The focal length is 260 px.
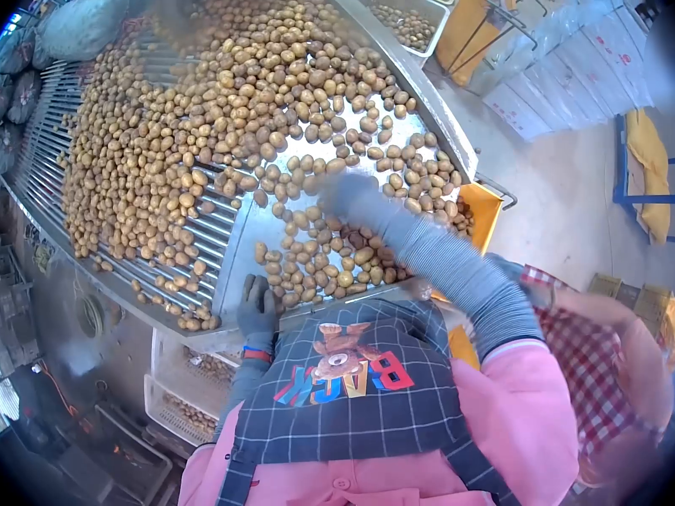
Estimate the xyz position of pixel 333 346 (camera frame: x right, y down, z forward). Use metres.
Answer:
(-0.005, 0.116, 0.310)

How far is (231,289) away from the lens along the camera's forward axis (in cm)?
58.2

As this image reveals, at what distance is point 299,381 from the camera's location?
26.0 cm

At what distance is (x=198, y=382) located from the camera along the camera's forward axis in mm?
1008

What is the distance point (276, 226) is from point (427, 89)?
46.1 centimetres

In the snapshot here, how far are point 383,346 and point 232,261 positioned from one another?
429 mm

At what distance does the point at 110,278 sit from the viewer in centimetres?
56.2

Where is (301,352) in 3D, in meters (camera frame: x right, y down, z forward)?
(-0.047, 0.129, 0.315)

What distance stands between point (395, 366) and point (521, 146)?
175.3 centimetres

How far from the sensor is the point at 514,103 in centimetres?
111.9

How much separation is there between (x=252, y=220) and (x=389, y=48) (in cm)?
51.0

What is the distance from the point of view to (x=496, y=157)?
1.32m

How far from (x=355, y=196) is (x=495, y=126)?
1535mm

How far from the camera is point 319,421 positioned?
201mm

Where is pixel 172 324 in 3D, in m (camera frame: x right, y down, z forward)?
(-0.439, 0.194, 0.573)

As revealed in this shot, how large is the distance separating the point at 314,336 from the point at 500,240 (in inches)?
59.92

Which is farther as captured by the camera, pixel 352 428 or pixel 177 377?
pixel 177 377

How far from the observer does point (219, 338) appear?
0.53 metres

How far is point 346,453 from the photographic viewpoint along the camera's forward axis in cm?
16.9
